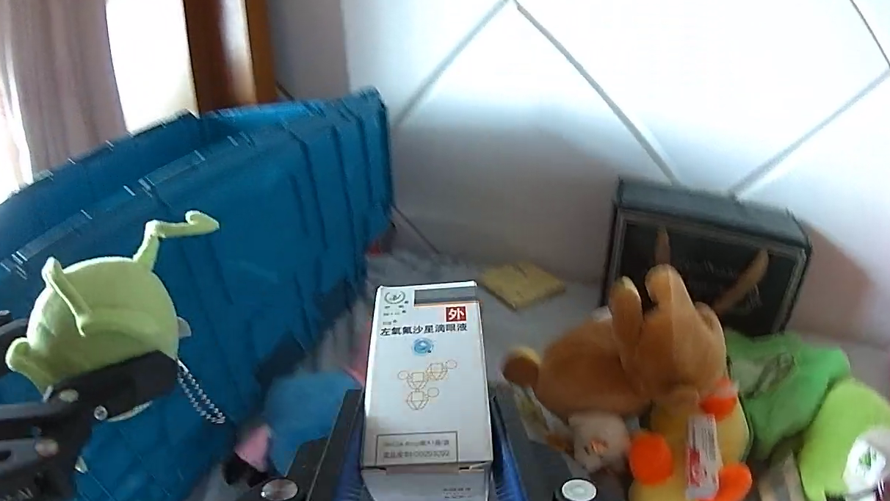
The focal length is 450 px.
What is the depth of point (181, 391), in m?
0.318
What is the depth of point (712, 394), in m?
0.339
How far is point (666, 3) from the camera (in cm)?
45.0
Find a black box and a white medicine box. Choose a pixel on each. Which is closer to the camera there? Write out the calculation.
Black box: pixel (712, 235), depth ≈ 46.7 cm
White medicine box: pixel (427, 404), depth ≈ 11.0 cm
Compare the depths: 11.0 < 46.7
Closer to the camera: white medicine box
